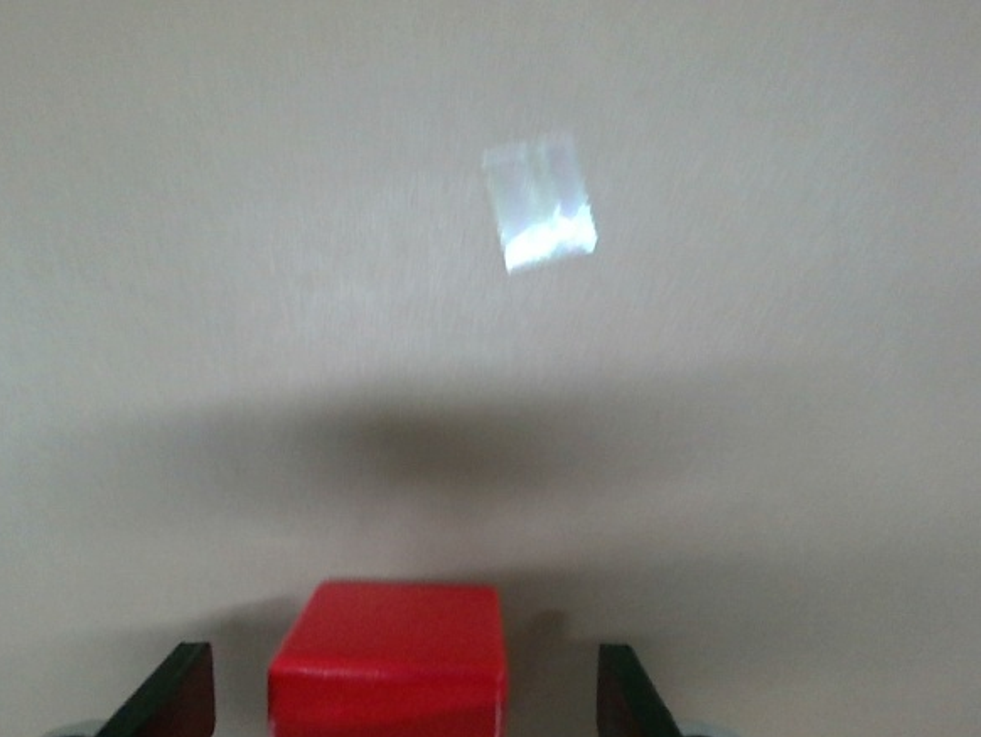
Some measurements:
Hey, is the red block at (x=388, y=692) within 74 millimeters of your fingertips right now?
yes

